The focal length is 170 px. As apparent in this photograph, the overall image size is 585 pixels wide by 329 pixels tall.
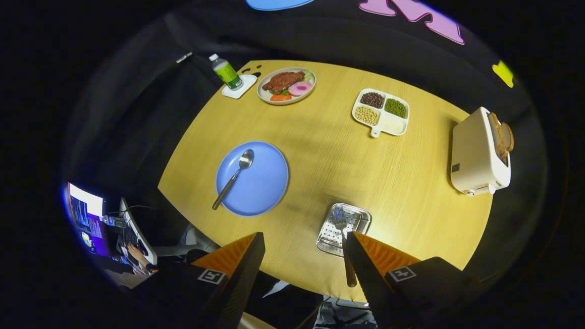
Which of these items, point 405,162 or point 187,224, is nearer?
point 405,162

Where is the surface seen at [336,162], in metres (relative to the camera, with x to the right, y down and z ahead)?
(0.103, -0.005, 0.381)

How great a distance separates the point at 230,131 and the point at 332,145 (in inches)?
12.69

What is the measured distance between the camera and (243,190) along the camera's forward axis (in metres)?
0.401

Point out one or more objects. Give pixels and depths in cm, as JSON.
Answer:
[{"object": "plate", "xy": [262, 186], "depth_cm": 39.6}, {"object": "counter", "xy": [332, 156], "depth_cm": 39.0}, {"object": "spoon", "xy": [233, 178], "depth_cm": 40.9}]

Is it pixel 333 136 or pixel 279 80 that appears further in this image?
pixel 279 80

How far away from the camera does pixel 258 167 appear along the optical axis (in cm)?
42.0

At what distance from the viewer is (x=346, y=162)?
14.77 inches

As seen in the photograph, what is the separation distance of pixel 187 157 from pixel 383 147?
0.627m

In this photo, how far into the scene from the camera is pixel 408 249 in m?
0.249

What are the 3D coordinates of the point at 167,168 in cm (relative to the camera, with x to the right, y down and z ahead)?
(-49.9, 1.1, 52.2)

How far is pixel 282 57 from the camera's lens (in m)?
0.595

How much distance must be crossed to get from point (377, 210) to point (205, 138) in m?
0.576

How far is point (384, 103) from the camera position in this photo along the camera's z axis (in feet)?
1.274

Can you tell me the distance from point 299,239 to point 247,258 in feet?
0.854

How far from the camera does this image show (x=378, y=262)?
0.076 meters

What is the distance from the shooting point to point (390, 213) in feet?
0.980
